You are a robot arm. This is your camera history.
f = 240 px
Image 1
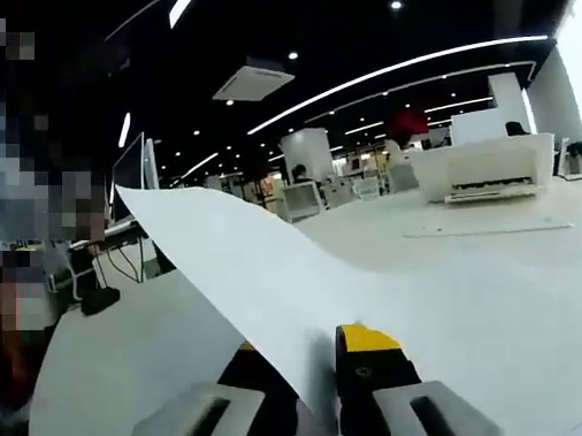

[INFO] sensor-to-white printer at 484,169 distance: 47.0 cm
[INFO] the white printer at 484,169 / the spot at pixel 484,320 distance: 54.4 cm
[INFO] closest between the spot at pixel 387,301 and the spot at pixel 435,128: the spot at pixel 387,301
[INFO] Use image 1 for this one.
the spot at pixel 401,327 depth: 15.4 cm
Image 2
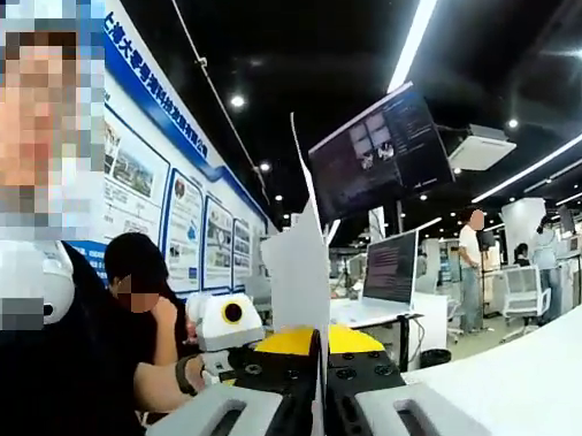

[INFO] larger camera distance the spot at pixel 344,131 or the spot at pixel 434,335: the spot at pixel 434,335
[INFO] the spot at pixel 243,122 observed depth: 288.7 cm
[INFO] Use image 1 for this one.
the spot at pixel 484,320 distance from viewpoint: 11.9 cm
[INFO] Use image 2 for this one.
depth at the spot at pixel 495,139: 210.7 cm
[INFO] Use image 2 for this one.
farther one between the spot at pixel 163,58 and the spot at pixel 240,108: the spot at pixel 240,108
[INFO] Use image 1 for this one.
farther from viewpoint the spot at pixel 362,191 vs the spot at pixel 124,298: the spot at pixel 362,191
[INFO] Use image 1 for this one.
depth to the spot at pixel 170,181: 531.8 cm
